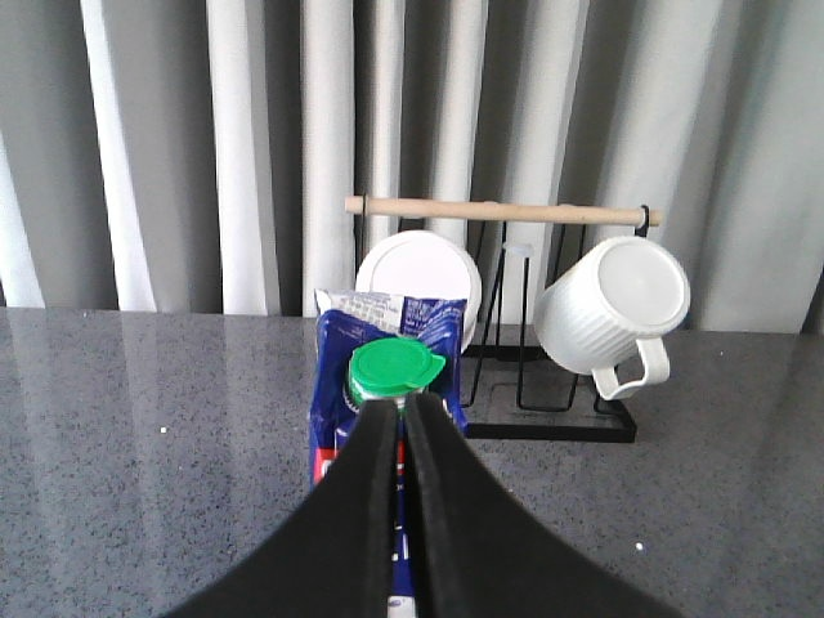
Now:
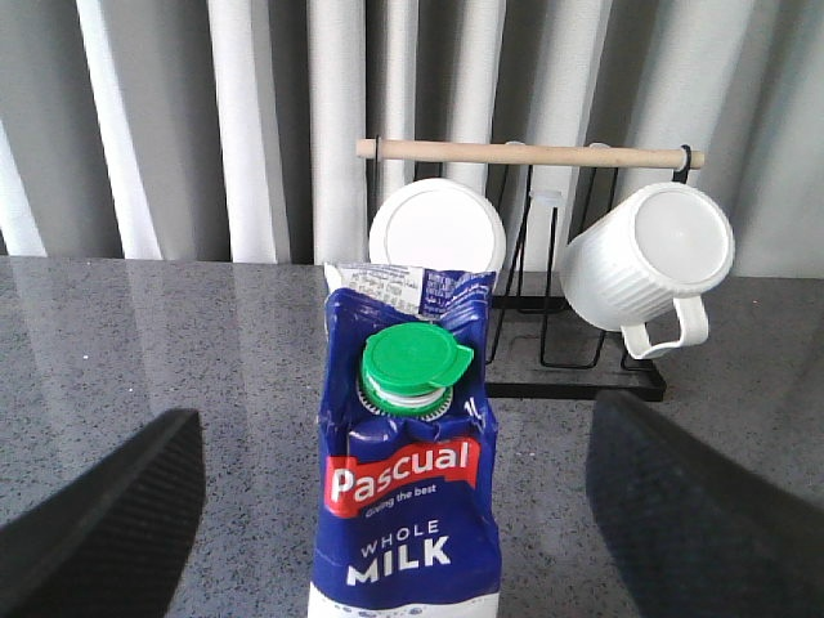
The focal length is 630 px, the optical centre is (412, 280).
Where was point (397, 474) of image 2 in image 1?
hidden
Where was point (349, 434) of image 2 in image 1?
[336, 431]
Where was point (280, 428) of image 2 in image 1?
[267, 465]
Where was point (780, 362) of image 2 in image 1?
[745, 409]
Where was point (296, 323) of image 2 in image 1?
[285, 370]
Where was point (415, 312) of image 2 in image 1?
[395, 331]
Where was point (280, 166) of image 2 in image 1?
[273, 223]
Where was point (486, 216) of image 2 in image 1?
[463, 263]
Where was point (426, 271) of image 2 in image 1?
[406, 298]
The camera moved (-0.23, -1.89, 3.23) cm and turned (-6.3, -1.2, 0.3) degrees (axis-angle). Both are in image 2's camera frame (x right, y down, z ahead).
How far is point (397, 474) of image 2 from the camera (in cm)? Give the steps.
In image 1: hidden, so can't triangulate
Estimated depth ≈ 19.7 cm
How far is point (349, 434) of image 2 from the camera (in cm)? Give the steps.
In image 1: (336, 431)
Lens distortion: small
With the camera's turn undone = (336, 431) rotated by (6.3, 1.2, -0.3) degrees = (351, 359)
Shift in y = 359 - 434 = -75 px
Pixels from centre = 359 - 280 = 79 px
Depth = (focal length · move down - pixels from centre · move ahead) / shift = (630 · (-1.89) - 79 · 3.23) / (-75) = (-1190.7 - 255.17) / (-75) = -1445.87 / (-75) = 19.3 cm
